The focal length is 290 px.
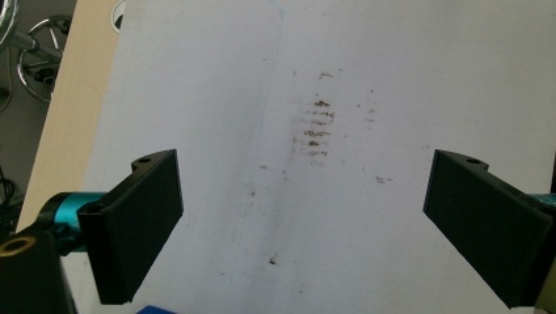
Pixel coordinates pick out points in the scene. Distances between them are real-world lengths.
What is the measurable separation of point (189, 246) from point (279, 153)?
14.6cm

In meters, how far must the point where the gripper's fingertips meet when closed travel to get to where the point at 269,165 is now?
0.20

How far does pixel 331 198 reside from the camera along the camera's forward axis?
305 mm

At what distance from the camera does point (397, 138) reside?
302 mm

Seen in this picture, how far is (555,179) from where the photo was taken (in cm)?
29.4

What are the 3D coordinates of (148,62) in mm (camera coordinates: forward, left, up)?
(344, 157, 116)

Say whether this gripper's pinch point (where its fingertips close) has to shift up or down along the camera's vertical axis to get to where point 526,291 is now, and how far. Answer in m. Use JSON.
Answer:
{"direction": "down", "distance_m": 0.025}

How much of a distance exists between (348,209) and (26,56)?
1.29 m

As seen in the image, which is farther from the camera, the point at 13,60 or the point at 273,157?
the point at 13,60

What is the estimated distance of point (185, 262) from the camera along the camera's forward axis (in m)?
0.32

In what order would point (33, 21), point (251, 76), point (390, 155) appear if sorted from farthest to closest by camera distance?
point (33, 21), point (251, 76), point (390, 155)

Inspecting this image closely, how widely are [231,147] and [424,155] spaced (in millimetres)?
208

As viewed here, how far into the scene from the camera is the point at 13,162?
111.2 centimetres

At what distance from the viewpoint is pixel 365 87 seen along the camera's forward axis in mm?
311

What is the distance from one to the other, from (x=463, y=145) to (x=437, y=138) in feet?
0.09

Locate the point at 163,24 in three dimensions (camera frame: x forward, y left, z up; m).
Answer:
(0.347, 0.141, 0.164)

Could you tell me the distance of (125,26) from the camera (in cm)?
35.2

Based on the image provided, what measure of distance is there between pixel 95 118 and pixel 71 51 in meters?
0.10

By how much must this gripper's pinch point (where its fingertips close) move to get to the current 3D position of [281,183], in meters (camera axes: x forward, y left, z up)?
(0.199, 0.006, -0.022)

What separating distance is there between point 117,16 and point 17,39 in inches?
33.95

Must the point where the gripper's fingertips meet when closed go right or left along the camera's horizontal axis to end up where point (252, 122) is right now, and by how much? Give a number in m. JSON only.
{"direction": "left", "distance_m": 0.039}

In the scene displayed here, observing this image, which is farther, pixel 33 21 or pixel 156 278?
pixel 33 21

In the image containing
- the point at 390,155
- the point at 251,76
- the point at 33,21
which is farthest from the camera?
the point at 33,21

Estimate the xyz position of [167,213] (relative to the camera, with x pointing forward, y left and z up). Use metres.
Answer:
(0.094, 0.037, -0.019)

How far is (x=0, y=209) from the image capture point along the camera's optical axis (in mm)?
1080

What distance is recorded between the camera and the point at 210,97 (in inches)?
13.03

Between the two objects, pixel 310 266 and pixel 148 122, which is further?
pixel 148 122
